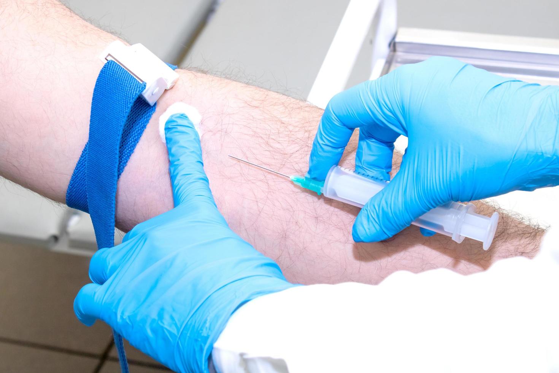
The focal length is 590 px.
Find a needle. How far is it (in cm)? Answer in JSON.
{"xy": [261, 166], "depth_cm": 33.0}
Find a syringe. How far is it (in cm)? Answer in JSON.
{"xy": [430, 220], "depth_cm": 30.3}
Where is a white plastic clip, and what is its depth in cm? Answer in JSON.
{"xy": [142, 68], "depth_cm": 31.4}
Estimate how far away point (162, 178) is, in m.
0.328
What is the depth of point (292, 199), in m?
0.329
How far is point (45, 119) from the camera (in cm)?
32.6
